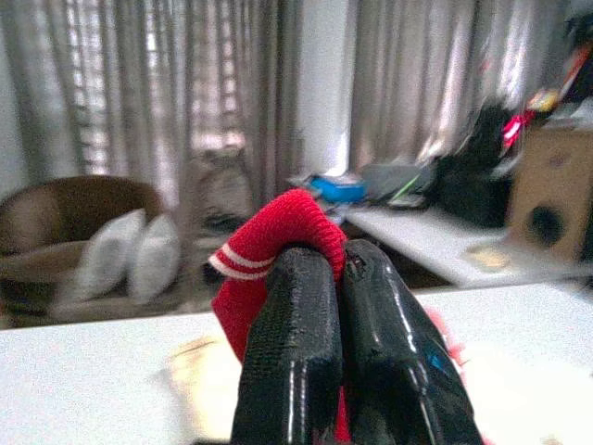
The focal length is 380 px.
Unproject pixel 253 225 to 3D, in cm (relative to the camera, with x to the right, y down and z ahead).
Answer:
(-1.2, 0.1, 9.5)

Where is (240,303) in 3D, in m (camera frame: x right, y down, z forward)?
(-0.016, 0.022, 0.103)

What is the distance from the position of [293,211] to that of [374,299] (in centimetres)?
3.0

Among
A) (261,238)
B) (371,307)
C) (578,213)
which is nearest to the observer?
(371,307)

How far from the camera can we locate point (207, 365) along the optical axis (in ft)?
1.546

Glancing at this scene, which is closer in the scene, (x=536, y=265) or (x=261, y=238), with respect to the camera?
(x=261, y=238)

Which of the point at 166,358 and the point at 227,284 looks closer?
the point at 227,284

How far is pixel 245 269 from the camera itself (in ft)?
0.313

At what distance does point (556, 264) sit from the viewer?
37.04 inches

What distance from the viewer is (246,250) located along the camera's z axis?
95 mm

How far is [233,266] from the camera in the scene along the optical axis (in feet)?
0.317

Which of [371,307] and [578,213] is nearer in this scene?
[371,307]

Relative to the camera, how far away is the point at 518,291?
80.7cm

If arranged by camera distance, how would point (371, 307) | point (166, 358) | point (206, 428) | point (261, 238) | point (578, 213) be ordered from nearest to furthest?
point (371, 307) → point (261, 238) → point (206, 428) → point (166, 358) → point (578, 213)

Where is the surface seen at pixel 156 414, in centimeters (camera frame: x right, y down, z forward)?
(-17.0, 22.6, 44.3)

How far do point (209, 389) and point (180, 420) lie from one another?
0.049 metres

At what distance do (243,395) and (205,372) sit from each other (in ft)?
1.460

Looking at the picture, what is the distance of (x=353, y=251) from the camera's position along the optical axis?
3.54 inches

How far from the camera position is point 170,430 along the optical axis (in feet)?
1.382

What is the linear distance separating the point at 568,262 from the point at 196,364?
91.1cm

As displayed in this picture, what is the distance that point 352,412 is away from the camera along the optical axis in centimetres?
6.7

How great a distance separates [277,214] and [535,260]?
3.509 ft

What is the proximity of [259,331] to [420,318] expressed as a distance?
2.8 cm
